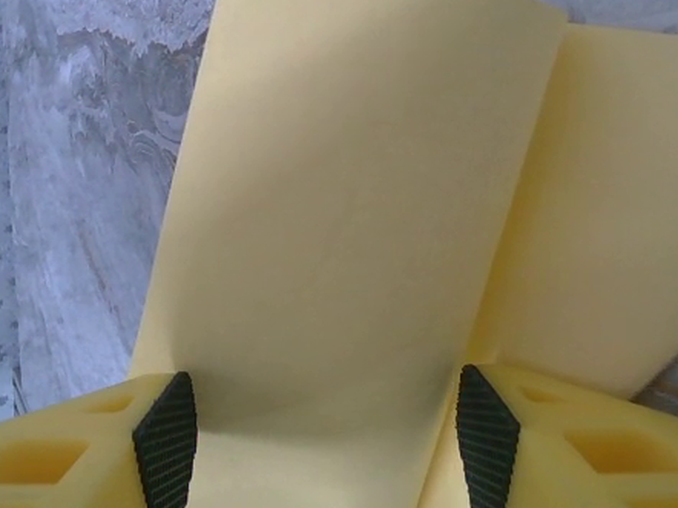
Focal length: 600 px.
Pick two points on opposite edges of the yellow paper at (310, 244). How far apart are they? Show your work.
True span ≈ 4.9 cm
Edges: (168, 202), (479, 296)
Span in pixels = sqrt((479 - 168)^2 + (296 - 202)^2) = 325 px
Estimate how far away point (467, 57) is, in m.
0.079
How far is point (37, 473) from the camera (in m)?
0.071
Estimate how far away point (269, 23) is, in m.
0.082
